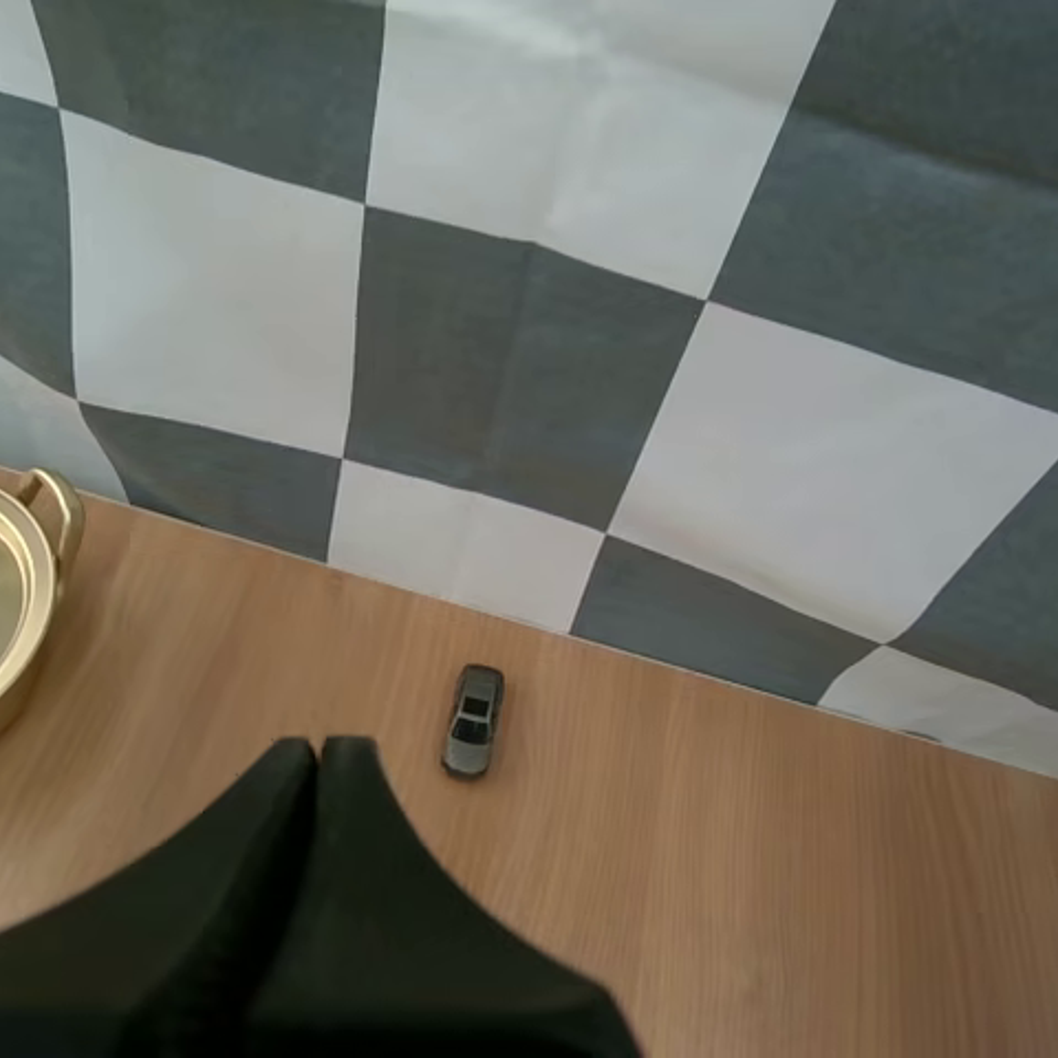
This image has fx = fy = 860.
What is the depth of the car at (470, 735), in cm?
47.6
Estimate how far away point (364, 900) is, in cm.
7.2
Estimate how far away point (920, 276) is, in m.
0.32
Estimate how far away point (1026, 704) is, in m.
0.45
